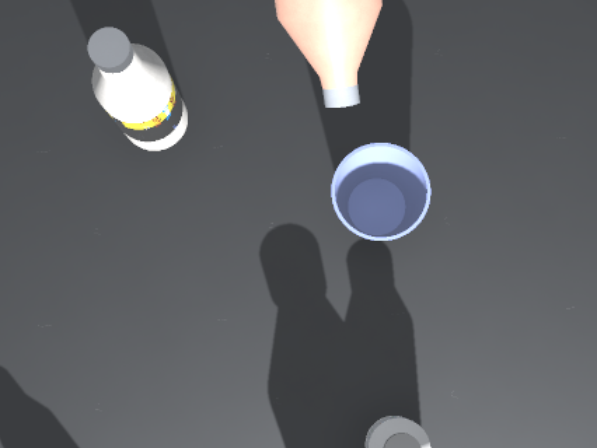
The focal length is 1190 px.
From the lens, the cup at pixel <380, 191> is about 1.078 meters away.
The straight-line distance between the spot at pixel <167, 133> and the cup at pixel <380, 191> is 0.197 meters.
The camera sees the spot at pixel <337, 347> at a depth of 1.065 meters.
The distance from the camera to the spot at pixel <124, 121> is 0.975 meters.
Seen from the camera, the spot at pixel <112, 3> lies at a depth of 1.111 meters.
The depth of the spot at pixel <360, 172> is 1.052 meters.
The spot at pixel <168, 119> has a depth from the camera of 1.014 meters.
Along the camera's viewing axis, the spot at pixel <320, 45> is 0.969 meters out.
